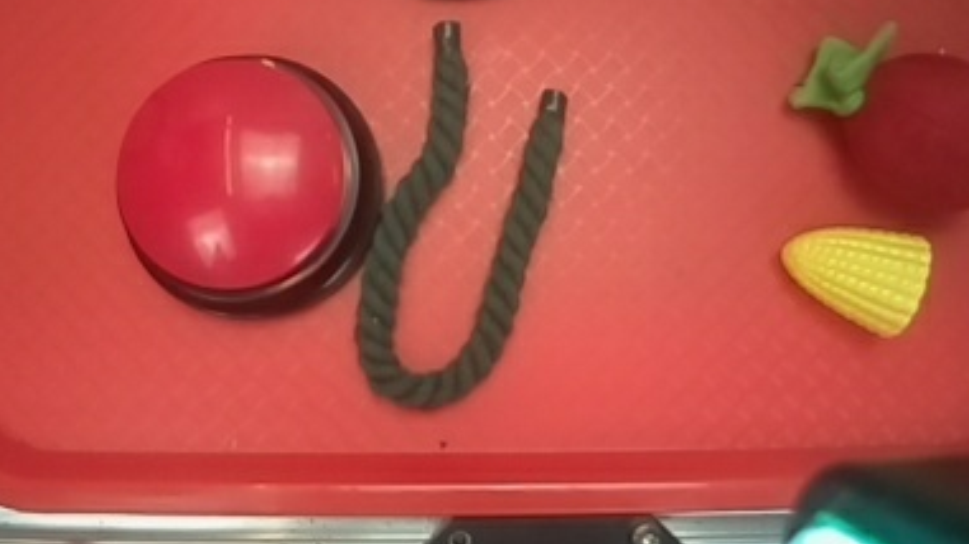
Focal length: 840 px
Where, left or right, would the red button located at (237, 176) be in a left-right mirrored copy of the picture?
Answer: Right.
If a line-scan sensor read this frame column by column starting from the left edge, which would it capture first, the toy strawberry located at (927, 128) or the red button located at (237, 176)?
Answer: The red button.
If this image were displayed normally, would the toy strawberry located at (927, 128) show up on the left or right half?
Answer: Right.
